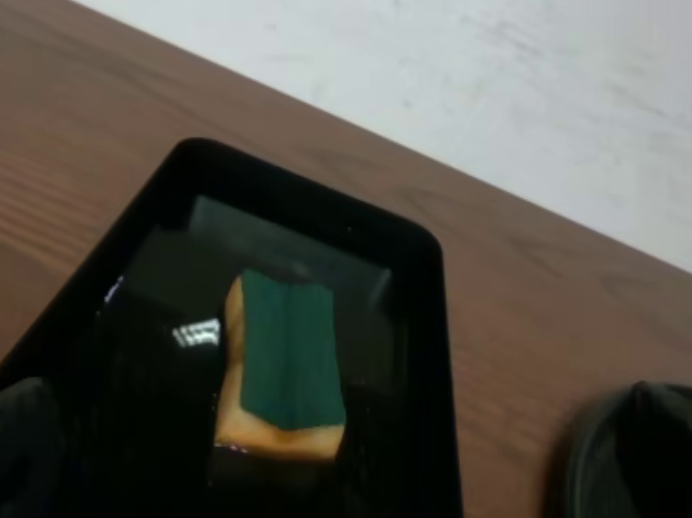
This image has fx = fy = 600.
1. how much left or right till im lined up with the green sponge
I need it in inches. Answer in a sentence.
The lateral move that lines the hand up with the green sponge is 0.8 in to the left.
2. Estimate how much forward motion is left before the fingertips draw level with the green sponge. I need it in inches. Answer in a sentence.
In the gripper's forward direction, the gap from the tips to the green sponge measures 5.3 in.
